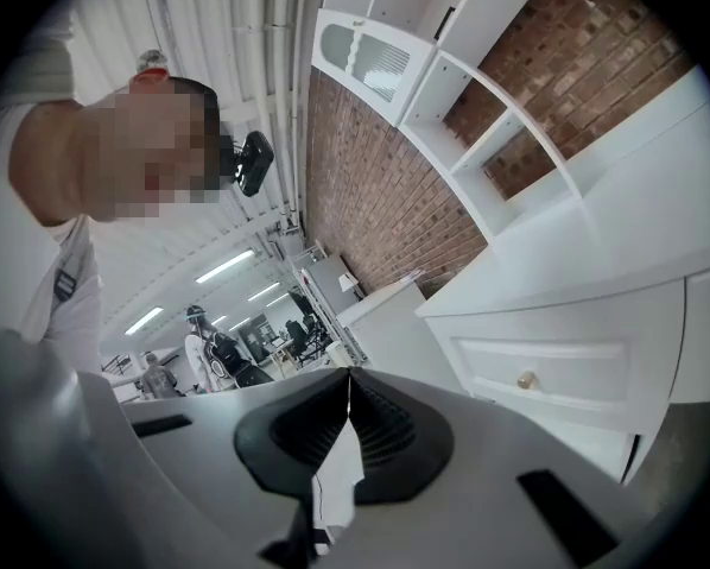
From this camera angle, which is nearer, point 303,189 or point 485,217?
point 485,217

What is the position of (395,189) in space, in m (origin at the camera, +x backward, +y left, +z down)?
(-1.081, -0.271, -0.625)

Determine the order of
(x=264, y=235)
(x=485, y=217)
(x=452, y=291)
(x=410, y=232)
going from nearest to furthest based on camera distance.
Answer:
(x=452, y=291) → (x=485, y=217) → (x=410, y=232) → (x=264, y=235)

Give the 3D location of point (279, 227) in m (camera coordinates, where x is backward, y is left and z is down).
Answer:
(-3.445, 1.559, -1.179)

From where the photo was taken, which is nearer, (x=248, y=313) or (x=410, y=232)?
(x=410, y=232)

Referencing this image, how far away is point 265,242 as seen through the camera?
363.3cm

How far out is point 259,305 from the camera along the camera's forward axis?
4.557 meters

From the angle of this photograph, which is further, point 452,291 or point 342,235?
point 342,235

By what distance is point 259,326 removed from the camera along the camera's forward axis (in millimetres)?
4627

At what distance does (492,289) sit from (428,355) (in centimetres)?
90.7

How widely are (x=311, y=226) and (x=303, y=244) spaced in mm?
1138

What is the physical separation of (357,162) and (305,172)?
1.281m

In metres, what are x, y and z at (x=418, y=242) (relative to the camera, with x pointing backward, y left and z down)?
(-1.185, -0.441, -0.288)

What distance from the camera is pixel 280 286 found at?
4718 millimetres

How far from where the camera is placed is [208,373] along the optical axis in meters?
1.208

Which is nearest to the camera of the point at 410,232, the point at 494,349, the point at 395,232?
the point at 494,349

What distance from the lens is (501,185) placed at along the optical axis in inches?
21.85

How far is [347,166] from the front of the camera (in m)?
1.358

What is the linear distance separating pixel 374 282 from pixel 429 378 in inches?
53.55

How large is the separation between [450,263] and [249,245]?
3.635 meters

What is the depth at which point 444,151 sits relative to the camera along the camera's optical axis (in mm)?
486

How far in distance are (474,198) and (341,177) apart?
1.383 metres

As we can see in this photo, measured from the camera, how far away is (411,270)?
4.679 ft
